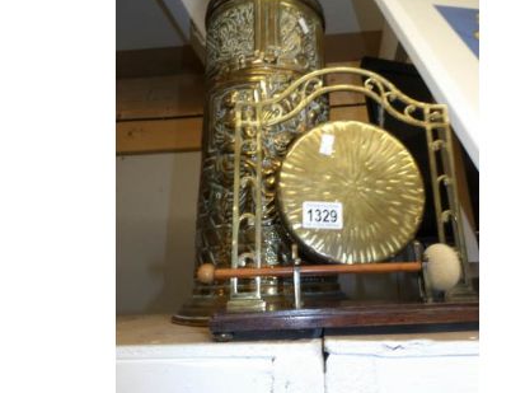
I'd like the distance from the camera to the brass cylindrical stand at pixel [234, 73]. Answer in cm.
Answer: Approximately 104.7 centimetres.
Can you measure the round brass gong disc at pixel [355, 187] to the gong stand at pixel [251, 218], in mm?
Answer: Roughly 135 millimetres in a straight line.
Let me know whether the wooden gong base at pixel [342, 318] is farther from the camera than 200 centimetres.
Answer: no
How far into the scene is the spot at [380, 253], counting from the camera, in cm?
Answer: 89.7 centimetres from the camera.
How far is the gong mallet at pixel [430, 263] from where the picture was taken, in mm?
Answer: I'd estimate 852 millimetres.
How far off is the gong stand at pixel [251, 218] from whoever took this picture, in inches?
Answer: 34.8 inches or so.
